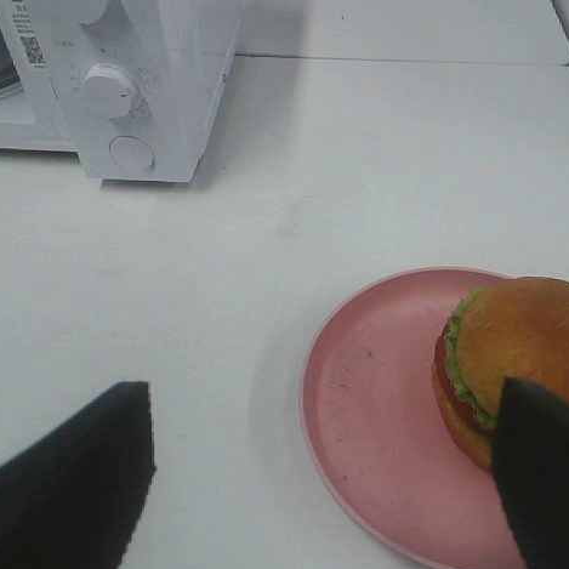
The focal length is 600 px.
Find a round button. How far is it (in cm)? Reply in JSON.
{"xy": [130, 152], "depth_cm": 50.5}
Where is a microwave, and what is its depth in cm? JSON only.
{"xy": [113, 81], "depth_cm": 43.8}
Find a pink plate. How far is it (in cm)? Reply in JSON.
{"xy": [386, 455], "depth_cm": 37.4}
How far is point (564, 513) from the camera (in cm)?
9.3
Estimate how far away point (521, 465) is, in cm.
10.8
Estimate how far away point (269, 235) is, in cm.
50.8
